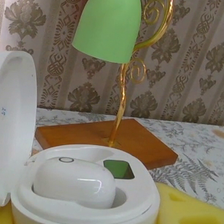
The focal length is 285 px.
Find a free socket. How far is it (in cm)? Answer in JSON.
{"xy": [117, 169], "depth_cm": 8.6}
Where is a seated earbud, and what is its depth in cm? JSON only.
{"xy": [74, 183], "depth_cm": 6.8}
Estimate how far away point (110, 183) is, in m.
0.071
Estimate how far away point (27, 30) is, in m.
0.490
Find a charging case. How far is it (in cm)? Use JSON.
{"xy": [87, 222], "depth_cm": 5.9}
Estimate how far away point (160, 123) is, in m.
0.621
